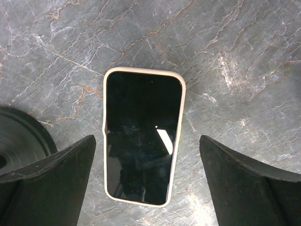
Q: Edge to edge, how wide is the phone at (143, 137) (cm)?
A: I'd estimate 7.6 centimeters.
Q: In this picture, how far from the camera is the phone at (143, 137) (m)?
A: About 0.182 meters from the camera.
